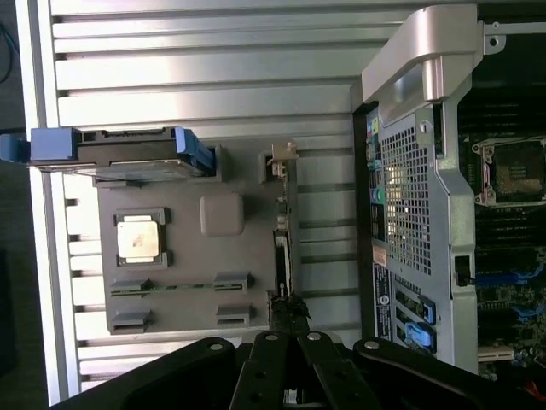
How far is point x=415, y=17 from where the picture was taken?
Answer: 21.2 centimetres.
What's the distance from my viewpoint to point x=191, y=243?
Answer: 36.9 centimetres.
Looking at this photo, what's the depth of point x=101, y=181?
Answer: 32.7 centimetres.
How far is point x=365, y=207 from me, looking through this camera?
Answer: 36.2 centimetres.
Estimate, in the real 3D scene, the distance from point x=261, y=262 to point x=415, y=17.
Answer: 26.5 centimetres.
